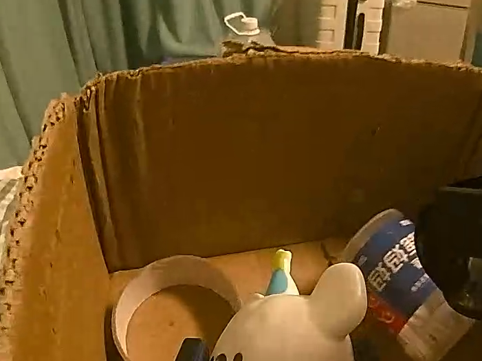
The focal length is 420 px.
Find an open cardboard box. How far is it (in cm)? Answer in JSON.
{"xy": [292, 144], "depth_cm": 24.1}
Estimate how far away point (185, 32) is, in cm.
169.4
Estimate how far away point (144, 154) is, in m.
0.215
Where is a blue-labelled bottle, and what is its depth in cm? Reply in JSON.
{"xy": [403, 295], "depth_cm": 22.6}
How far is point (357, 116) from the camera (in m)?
0.237
